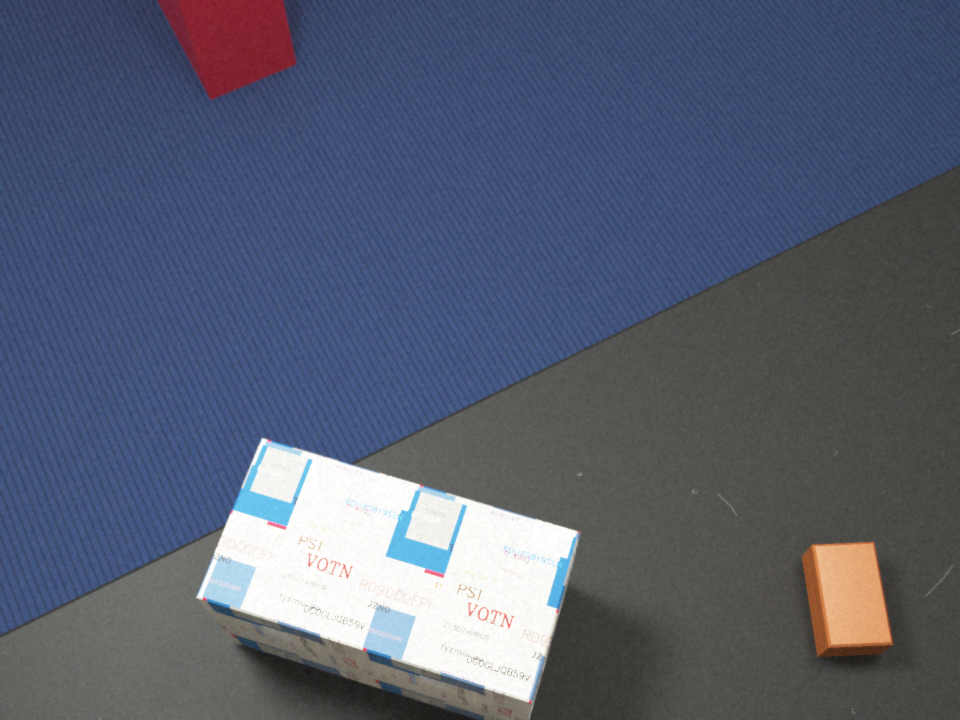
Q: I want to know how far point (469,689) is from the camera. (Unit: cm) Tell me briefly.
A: From where the picture was taken, point (469,689) is about 44.5 cm away.
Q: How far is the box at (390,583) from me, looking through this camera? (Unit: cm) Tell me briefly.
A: The distance between the lens and the box at (390,583) is 44.9 cm.
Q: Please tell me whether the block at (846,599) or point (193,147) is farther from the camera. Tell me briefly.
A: For the block at (846,599) versus point (193,147), the deeper object is point (193,147).
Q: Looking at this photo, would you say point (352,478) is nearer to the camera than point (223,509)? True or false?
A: True.
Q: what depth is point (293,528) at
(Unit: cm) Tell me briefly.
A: From where the picture was taken, point (293,528) is about 45.8 cm away.
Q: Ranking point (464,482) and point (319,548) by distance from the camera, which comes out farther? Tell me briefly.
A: Between point (464,482) and point (319,548), the more distant from the lens is point (464,482).
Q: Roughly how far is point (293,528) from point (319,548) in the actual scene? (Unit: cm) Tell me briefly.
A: Straight-line distance, point (293,528) to point (319,548): 1.3 cm.
